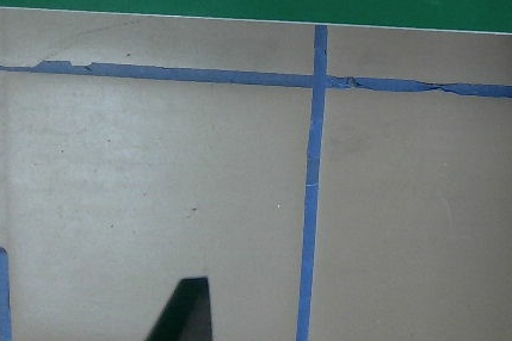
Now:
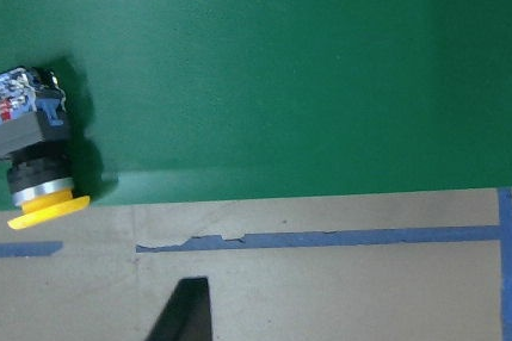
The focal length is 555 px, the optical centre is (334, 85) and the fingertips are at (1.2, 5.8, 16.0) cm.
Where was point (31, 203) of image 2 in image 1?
out of view
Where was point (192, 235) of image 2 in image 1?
[44, 59]
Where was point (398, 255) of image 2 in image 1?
[225, 93]
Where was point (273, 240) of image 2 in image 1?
[117, 70]
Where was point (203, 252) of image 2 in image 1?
[53, 75]
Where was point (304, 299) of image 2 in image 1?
[141, 123]
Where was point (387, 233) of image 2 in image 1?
[217, 73]
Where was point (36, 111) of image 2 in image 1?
out of view
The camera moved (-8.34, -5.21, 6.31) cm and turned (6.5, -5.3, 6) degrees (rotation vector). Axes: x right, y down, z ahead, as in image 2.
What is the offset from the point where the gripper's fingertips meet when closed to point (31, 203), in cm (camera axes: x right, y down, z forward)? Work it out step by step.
Match in image 1: out of view, so can't triangulate
Depth ~ 29.2 cm
Right of the camera = (x - centre x) * depth / focal length = (31 - 334) * 29.2 / 555 = -15.9 cm
Down from the camera = (y - centre y) * depth / focal length = (203 - 85) * 29.2 / 555 = 6.2 cm
Offset = (right, down, depth) - fingertips = (-15.9, 6.2, 29.2) - (1.2, 5.8, 16.0) = (-17.1, 0.4, 13.2) cm
Would closing now pinch that exact spot? no
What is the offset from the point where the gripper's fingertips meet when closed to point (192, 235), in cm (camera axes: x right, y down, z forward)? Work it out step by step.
Match in image 1: (44, 59)
Lens distortion: small
With the camera's turn undone = (44, 59) rotated by (-6.5, 5.3, -6) degrees = (108, 148)
Disparity in y = 148 - 235 = -87 px
Pixels from centre = 148 - 85 = 63 px
Depth = (focal length * move down - pixels from centre * move ahead) / disparity = (555 * (-5.21) - 63 * 6.31) / (-87) = (-2891.55 - 397.53) / (-87) = -3289.08 / (-87) = 37.8 cm
Right of the camera = (x - centre x) * depth / focal length = (192 - 334) * 37.8 / 555 = -9.7 cm
Down from the camera = (y - centre y) * depth / focal length = (235 - 85) * 37.8 / 555 = 10.2 cm
Offset = (right, down, depth) - fingertips = (-9.7, 10.2, 37.8) - (1.2, 5.8, 16.0) = (-10.9, 4.4, 21.8) cm
Would closing now pinch that exact spot? no
